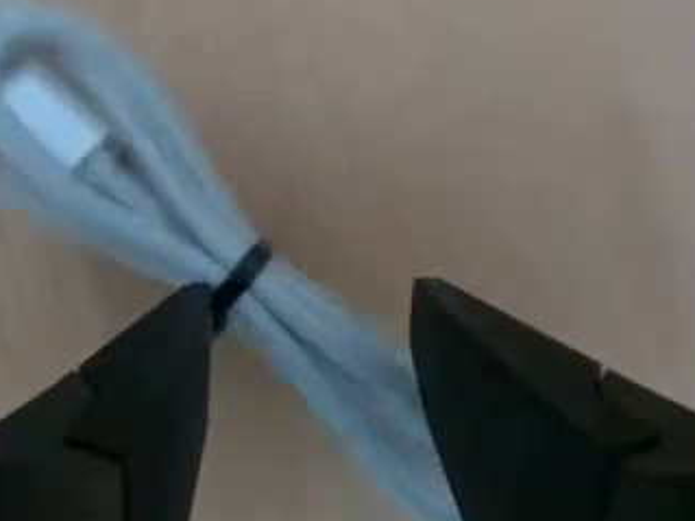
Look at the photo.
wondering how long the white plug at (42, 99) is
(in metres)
0.020 m
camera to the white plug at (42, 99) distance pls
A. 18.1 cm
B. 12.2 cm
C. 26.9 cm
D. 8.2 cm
B
